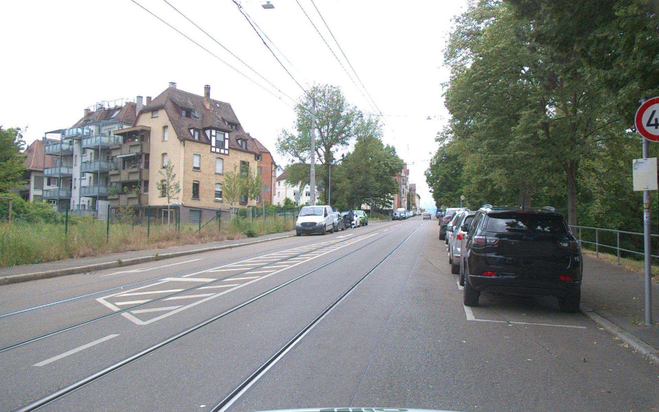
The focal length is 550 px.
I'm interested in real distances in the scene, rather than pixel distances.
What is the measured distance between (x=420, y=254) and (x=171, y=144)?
49660 millimetres

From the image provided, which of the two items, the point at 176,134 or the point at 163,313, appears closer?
the point at 163,313

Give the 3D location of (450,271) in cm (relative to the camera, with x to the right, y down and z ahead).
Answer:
(301, 171, 1440)

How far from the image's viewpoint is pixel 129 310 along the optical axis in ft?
27.7

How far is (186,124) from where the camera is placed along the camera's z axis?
64.6 meters

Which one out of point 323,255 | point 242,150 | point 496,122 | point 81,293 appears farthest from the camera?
point 242,150

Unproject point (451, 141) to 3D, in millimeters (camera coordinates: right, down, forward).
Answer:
(6852, -3415, 32667)

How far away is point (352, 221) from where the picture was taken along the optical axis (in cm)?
4492

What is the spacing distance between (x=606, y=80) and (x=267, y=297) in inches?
319

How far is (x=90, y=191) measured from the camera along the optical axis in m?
69.8

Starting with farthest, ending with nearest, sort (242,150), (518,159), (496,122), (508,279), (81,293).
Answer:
1. (242,150)
2. (518,159)
3. (496,122)
4. (81,293)
5. (508,279)

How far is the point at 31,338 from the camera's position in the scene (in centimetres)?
666

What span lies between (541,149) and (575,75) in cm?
967

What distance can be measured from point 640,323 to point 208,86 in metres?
67.9

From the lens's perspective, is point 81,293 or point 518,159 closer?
point 81,293

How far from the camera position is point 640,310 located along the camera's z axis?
310 inches

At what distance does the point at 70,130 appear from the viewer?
242 feet

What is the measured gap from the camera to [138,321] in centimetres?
755

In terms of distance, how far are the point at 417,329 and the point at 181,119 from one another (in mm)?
61365

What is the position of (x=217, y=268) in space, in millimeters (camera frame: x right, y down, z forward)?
(-3079, 1648, 14511)

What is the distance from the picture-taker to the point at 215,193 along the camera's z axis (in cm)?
6582

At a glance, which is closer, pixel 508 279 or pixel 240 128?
pixel 508 279

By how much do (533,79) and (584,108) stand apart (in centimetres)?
494
